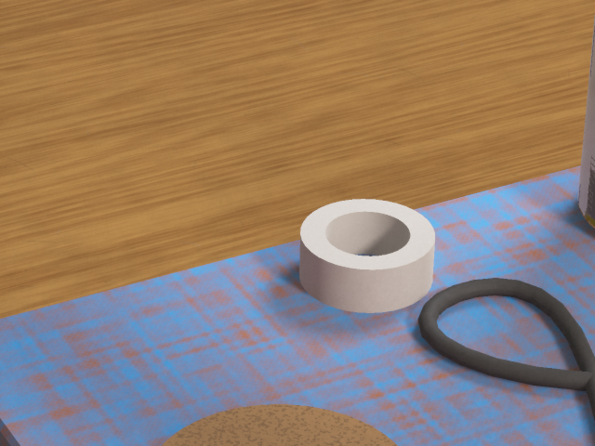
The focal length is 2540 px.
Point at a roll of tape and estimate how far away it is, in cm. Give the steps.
Position in the image: (361, 274)
Edges: (299, 255), (433, 255)
Size in the image = 433 − 299 = 134 px
True size ≈ 5.0 cm
Distance from the camera = focal length × true size ÷ size in the image = 2540 × 5.0 ÷ 134 = 94.8 cm
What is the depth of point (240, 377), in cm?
90.2
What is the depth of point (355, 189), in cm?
222.4
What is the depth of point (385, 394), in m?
0.895
